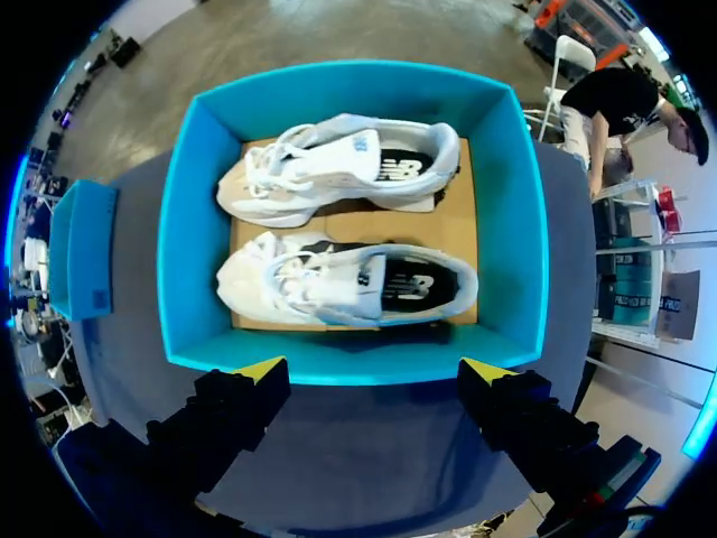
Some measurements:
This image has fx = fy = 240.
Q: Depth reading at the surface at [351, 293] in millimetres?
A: 196mm
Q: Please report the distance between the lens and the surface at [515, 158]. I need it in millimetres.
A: 198mm
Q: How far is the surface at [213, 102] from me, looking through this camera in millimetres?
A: 173mm
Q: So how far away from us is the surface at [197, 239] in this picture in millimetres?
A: 216mm
